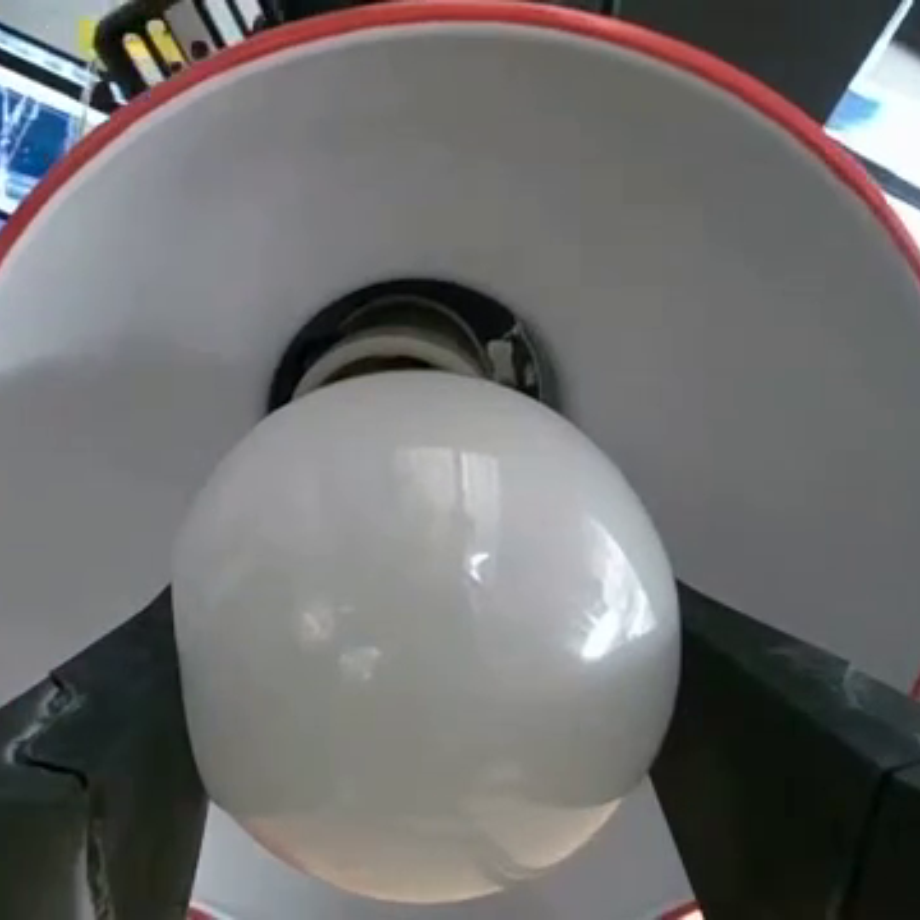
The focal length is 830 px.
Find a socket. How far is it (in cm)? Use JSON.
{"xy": [412, 346], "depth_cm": 13.9}
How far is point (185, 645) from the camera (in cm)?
8.1
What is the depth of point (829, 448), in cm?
13.7
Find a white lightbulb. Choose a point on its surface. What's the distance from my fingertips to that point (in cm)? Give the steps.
Where the fingertips would meet: at (429, 602), depth ≈ 10.9 cm
White lightbulb: at (425, 652), depth ≈ 7.6 cm
Forward = object depth - fingertip depth = 7.6 - 10.9 = -3.3 cm
Right of the fingertips ≈ -0.4 cm
Down from the fingertips ≈ -0.1 cm
Total distance = sqrt(forward^2 + right^2 + down^2) = sqrt((-3.3)^2 + (-0.4)^2 + (-0.1)^2) = 3.3 cm
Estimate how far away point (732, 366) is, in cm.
14.0
